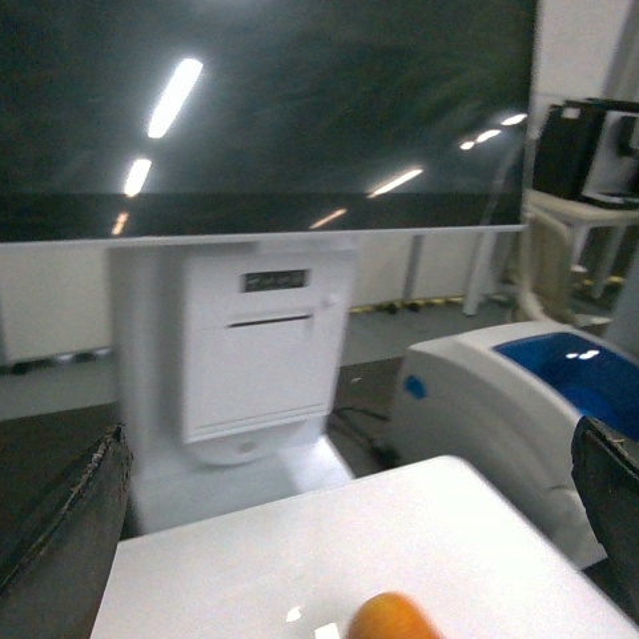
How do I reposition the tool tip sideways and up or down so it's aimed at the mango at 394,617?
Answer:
right by 43 millimetres and down by 214 millimetres
